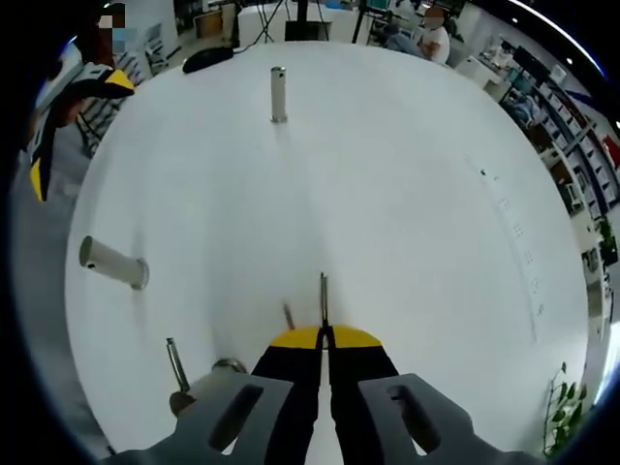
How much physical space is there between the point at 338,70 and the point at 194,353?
0.419 m

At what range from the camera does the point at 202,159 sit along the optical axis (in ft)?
0.544

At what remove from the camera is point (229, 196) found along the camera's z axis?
0.506 ft

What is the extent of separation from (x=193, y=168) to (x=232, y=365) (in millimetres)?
172

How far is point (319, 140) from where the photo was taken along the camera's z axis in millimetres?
188

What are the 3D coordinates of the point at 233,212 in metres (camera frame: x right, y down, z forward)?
(-0.068, -0.018, 0.149)

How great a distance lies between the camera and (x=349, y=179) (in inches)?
6.82

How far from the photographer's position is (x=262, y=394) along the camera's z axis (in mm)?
47

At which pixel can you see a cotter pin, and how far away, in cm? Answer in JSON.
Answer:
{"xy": [322, 294], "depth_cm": 13.5}

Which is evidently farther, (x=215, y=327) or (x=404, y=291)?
(x=404, y=291)

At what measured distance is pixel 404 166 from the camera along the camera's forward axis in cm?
19.0

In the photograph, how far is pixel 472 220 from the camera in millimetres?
178

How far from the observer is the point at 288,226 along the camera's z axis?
0.494ft

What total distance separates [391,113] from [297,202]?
0.624 ft

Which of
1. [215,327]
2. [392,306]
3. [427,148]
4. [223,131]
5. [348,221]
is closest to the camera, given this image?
[215,327]

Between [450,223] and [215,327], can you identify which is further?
[450,223]

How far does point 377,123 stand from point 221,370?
0.282m

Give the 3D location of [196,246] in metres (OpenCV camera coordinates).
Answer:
(-0.095, 0.008, 0.135)
